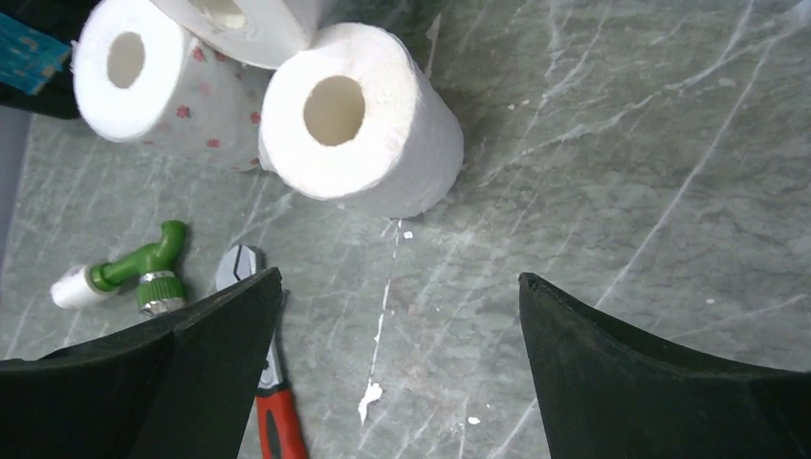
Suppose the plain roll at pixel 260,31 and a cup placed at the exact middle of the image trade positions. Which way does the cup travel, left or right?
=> Left.
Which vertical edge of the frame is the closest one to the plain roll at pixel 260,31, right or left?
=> Left.
